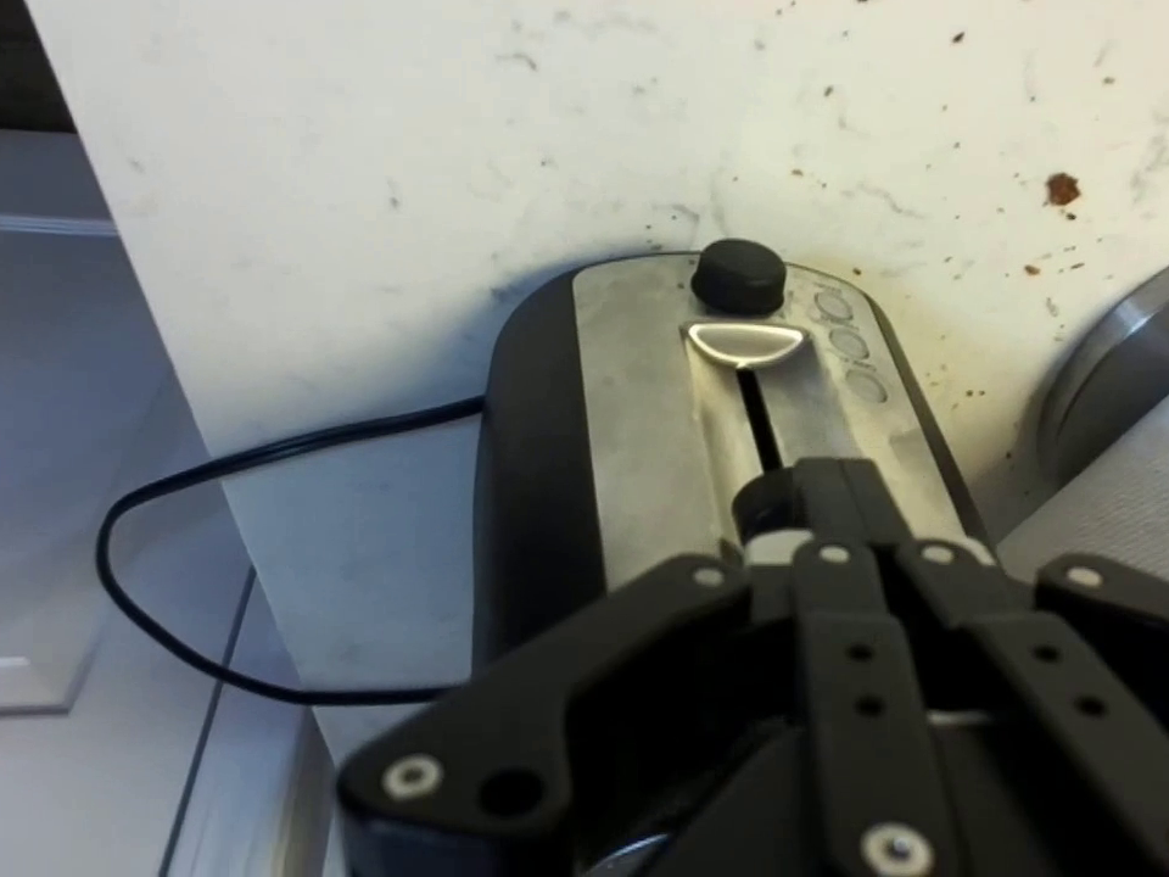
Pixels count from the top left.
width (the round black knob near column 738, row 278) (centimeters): 3
